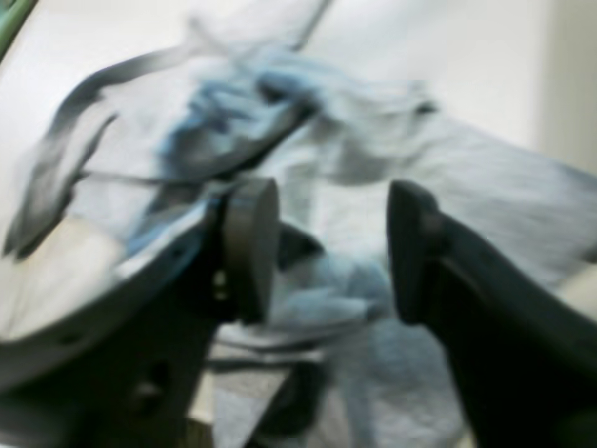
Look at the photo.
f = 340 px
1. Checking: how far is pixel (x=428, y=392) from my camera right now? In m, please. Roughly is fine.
Around 0.19m
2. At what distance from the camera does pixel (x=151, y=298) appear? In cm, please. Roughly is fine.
Around 7cm
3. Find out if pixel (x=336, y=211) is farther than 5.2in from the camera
Yes
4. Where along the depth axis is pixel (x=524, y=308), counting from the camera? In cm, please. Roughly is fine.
Around 6cm
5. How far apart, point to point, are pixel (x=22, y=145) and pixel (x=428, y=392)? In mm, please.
Around 524mm
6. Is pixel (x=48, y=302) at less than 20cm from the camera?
No
